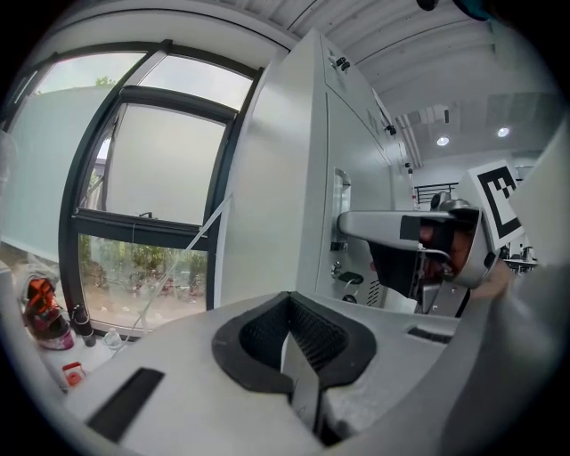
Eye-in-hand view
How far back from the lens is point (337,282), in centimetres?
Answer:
16.3
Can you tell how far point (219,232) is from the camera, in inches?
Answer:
27.0
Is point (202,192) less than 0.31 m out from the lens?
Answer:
nope
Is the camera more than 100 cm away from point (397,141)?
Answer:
nope
